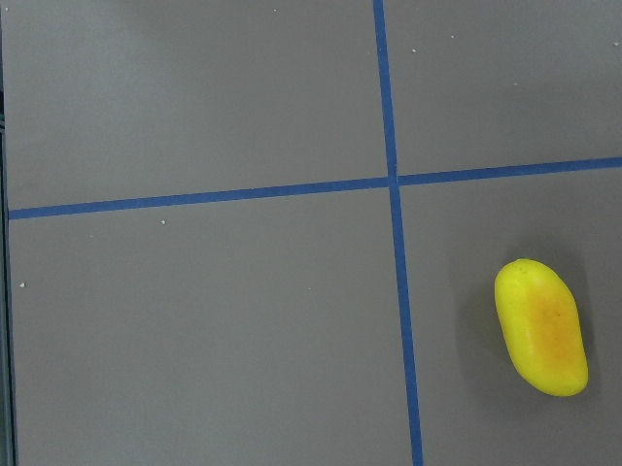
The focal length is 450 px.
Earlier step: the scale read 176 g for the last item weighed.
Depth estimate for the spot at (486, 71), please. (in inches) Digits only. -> 17.0
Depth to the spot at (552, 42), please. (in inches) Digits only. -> 16.9
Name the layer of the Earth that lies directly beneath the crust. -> The mantle
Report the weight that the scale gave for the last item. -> The scale read 176 g for the last item.
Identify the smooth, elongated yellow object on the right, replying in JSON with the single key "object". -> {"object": "a fruit that looks like a mango"}
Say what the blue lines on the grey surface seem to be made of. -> They look like strips of tape.
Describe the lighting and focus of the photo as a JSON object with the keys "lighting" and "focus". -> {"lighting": "soft and somewhat dim", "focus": "mostly sharp"}
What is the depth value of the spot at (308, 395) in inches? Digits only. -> 16.9
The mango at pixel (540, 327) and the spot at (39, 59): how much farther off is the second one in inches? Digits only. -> 4.1
